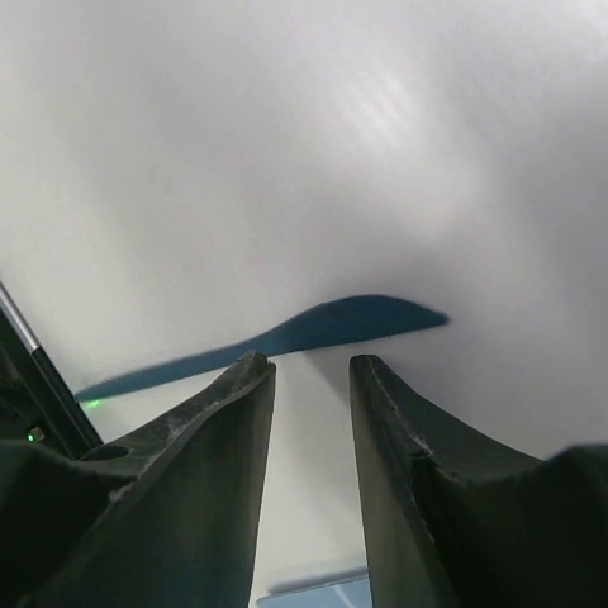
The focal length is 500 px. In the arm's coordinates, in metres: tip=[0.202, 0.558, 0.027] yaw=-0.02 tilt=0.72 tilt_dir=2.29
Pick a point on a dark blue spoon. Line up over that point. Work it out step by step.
Dark blue spoon: pixel (359, 317)
Spot straight below the gripper: (324, 353)
Error right in the image ~ 0.012 m
Error up in the image ~ 0.014 m
Image right, in the arm's axes = (cos(yaw), sin(yaw)) = (cos(-0.02), sin(-0.02)) = (1.000, -0.020)
Image up, in the arm's axes = (-sin(yaw), cos(yaw)) = (0.020, 1.000)
Move = error right * image right + error up * image up = 0.012 * (1.000, -0.020) + 0.014 * (0.020, 1.000) = (0.012, 0.014) m
Goal = tip + move = (0.202, 0.558) + (0.012, 0.014) = (0.214, 0.572) m
Length of the move = sqrt(0.012**2 + 0.014**2) = 0.018 m
Already lined up (within 0.02 m)? 0.018 < 0.02, so yes
